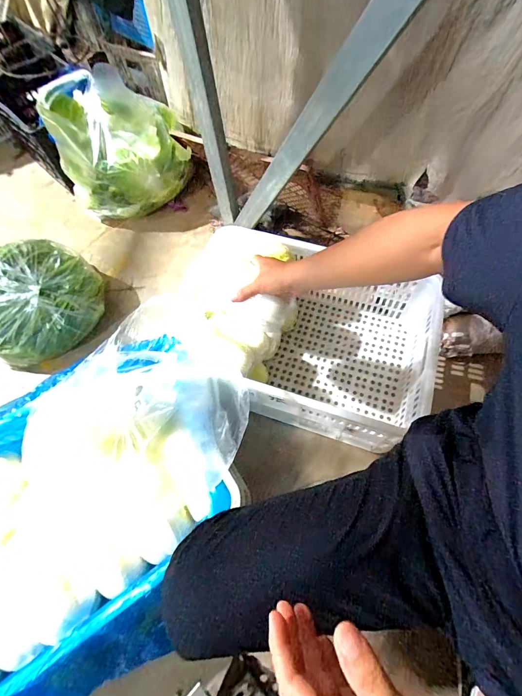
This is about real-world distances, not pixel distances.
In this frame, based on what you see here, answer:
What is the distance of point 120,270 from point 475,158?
1027mm

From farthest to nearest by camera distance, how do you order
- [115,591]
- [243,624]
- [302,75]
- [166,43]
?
[166,43] → [302,75] → [115,591] → [243,624]

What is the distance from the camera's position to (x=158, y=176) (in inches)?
42.81

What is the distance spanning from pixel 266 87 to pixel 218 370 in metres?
0.761

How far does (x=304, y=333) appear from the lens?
38.62 inches

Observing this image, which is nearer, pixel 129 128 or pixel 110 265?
pixel 129 128

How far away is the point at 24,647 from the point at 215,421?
0.480 metres

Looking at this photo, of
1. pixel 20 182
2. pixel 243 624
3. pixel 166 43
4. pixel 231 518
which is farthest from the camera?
pixel 20 182

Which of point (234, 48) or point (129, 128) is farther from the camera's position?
point (129, 128)

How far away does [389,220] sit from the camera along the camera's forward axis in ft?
1.457

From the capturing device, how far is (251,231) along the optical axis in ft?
2.822

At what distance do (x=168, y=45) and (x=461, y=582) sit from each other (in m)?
1.368

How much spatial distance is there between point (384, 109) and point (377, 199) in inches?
9.42

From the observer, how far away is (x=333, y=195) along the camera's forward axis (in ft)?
3.380

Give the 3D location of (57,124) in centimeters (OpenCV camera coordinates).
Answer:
(-59.9, -66.4, 100.1)

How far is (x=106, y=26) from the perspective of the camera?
1.193m

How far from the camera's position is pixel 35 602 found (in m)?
0.610

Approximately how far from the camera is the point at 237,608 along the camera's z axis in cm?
40.6

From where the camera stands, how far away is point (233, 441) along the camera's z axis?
0.582 m

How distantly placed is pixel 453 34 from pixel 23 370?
1.273 m

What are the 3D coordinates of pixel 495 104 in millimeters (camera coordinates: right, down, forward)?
(447, -465, 597)

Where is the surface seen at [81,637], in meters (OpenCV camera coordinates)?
(-0.274, 0.444, 0.545)
